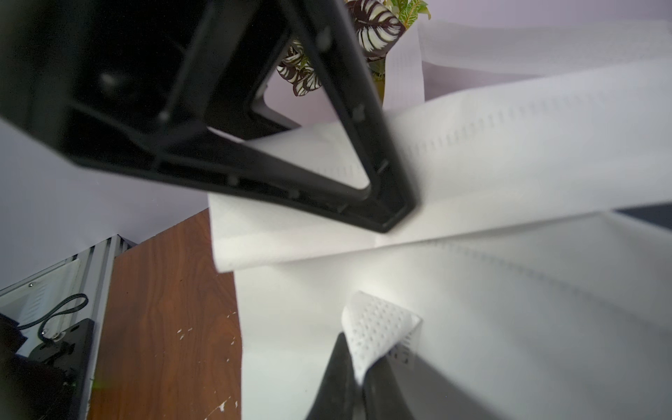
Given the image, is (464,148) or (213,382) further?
(213,382)

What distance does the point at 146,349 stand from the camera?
31.1cm

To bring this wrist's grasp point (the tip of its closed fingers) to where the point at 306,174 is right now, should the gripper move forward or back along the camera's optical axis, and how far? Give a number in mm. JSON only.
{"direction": "back", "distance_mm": 22}

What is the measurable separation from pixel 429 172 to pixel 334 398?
0.067 meters

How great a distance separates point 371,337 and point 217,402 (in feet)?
0.897

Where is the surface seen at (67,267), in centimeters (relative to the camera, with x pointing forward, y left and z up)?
(47.2, 55.8, -10.5)

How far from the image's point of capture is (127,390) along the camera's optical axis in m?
0.279

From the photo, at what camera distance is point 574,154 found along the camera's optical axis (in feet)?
0.229

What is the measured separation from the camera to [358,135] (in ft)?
0.212

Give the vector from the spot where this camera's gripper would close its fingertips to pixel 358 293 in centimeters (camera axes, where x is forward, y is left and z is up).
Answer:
(0.0, -0.5, 2.0)

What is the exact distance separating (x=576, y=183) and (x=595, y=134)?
14mm

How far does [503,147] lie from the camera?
0.073m

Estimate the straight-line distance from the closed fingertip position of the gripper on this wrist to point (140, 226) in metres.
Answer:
0.623

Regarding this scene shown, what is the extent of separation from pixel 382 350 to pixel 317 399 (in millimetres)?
24

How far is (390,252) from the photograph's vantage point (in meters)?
0.095

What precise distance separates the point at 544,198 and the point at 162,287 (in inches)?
19.31

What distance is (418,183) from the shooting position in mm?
80

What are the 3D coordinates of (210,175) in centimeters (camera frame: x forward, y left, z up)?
(6.4, 3.7, 0.9)

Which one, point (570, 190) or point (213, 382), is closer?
point (570, 190)

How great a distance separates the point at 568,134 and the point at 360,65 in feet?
0.216

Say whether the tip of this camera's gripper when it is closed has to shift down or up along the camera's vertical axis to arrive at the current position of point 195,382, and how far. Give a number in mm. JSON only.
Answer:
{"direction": "down", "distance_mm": 133}

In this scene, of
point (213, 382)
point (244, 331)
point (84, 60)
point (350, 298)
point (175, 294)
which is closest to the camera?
point (84, 60)

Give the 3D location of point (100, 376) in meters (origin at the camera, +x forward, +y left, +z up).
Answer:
(0.299, 0.312, -0.195)

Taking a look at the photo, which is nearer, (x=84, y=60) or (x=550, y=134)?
(x=84, y=60)

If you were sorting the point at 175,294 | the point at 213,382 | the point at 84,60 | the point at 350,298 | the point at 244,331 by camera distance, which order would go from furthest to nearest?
the point at 175,294 > the point at 213,382 > the point at 244,331 > the point at 350,298 > the point at 84,60

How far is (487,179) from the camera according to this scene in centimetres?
7.4

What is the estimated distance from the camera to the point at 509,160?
0.073 metres
